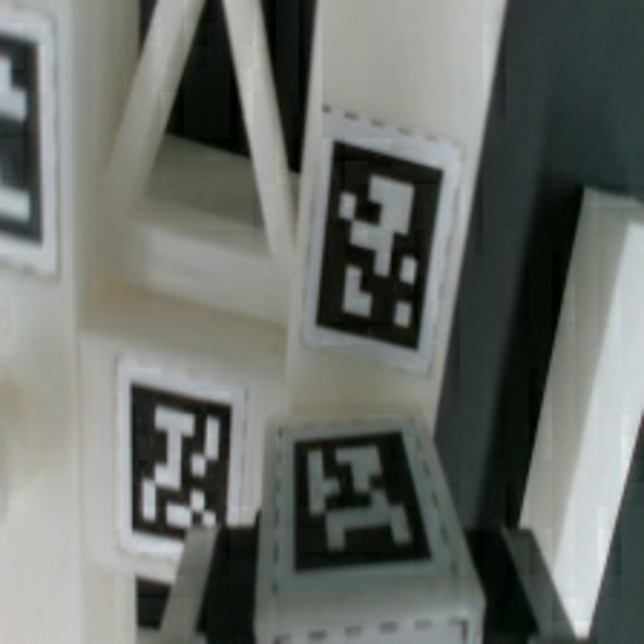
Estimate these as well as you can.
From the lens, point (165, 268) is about 10 cm away.
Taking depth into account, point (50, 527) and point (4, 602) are 2 cm apart.
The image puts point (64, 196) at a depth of 9 cm.
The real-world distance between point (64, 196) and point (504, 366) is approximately 17 cm.
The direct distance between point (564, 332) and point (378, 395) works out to 13 cm.
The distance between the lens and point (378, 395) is 9 cm.
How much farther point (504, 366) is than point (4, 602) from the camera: 9 cm.
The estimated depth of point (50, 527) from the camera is 11 cm.
